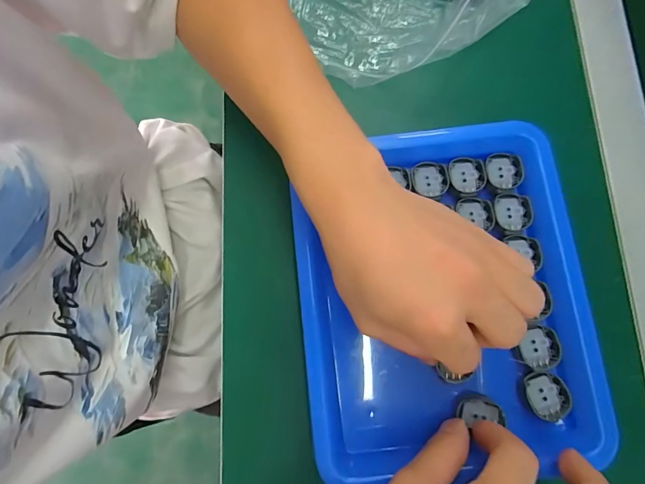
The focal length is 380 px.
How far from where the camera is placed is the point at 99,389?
0.909 feet

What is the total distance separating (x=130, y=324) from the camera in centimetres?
30.7

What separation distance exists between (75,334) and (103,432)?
0.235ft

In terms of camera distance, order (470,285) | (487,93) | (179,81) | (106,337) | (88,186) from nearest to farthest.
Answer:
(470,285) < (88,186) < (106,337) < (487,93) < (179,81)

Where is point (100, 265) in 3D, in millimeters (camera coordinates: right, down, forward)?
(-168, 17, 289)

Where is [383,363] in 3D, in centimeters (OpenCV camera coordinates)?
(4.1, 8.1, 25.6)

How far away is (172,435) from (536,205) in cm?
92.7

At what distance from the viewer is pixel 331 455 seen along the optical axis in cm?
23.0

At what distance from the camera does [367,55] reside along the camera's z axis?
317mm

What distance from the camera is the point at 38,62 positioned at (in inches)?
8.67

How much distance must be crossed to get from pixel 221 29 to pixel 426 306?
7.71 inches

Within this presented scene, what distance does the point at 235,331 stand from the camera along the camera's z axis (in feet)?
1.001

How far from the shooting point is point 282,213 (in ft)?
0.913

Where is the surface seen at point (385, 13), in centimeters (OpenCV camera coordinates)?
(5.3, -19.4, 32.4)

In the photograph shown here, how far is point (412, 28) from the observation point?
32.0cm

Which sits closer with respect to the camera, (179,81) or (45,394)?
(45,394)

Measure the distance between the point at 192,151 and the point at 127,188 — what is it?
104 millimetres

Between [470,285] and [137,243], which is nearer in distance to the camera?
[470,285]

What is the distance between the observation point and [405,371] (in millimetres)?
257

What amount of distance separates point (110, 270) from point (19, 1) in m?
0.181

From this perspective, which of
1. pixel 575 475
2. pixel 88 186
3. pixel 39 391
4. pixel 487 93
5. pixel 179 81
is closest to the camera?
pixel 575 475

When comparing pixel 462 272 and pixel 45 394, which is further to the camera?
pixel 45 394

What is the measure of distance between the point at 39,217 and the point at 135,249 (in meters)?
0.118
